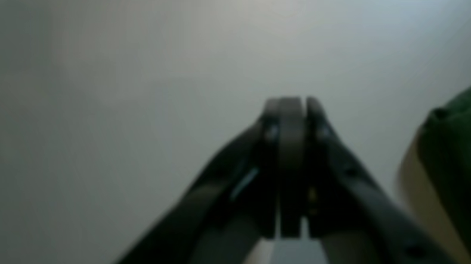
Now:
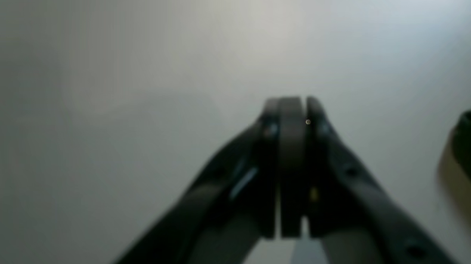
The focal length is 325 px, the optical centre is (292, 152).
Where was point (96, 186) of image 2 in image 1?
[52, 141]
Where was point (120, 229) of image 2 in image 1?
[79, 189]
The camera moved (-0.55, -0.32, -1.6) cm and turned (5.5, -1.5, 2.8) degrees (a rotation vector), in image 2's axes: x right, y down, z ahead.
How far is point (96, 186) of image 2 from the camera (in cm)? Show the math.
Match in image 1: (52, 141)
Lens distortion: small
Without the rotation = (52, 141) rotated by (-5.5, 1.5, -2.8) degrees = (65, 183)
Shift in x = 65 - 96 = -31 px
Pixels from centre = 65 - 292 = -227 px
Depth = (focal length · move right - pixels from centre · move ahead) / shift = (325 · (-0.55) - (-227) · (-1.6)) / (-31) = (-178.75 - 363.2) / (-31) = -541.95 / (-31) = 17.5 cm
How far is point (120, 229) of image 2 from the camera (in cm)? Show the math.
Match in image 1: (79, 189)
Lens distortion: small
Without the rotation = (79, 189) rotated by (-5.5, 1.5, -2.8) degrees = (90, 230)
Shift in x = 90 - 120 = -30 px
Pixels from centre = 90 - 292 = -202 px
Depth = (focal length · move right - pixels from centre · move ahead) / shift = (325 · (-0.55) - (-202) · (-1.6)) / (-30) = (-178.75 - 323.2) / (-30) = -501.95 / (-30) = 16.7 cm
